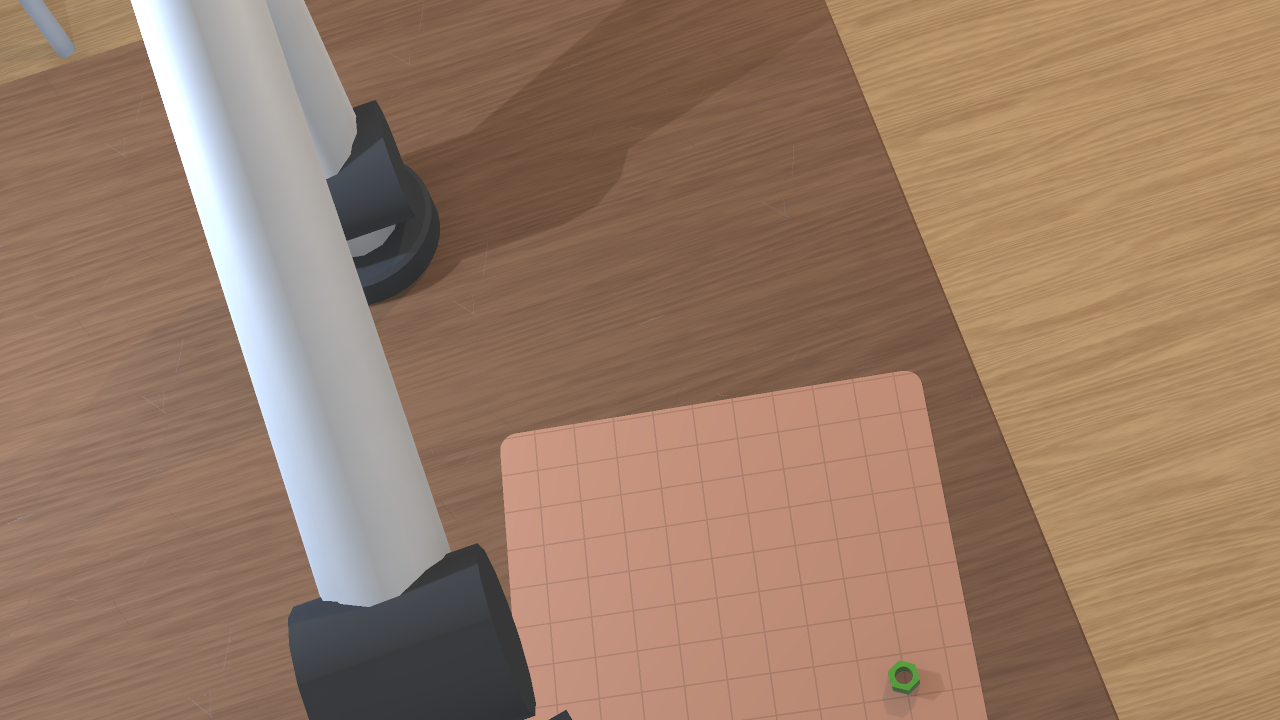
Measured in 3D, the distance from the spot at [1225, 131] to the spot at [324, 470] is 6ft.
Measured in 3D, the distance from the spot at [282, 76] to the spot at [345, 170] is 1ft.
Measured in 3D, the distance from the spot at [379, 146] to the nut seen at [900, 668] is 2ft.
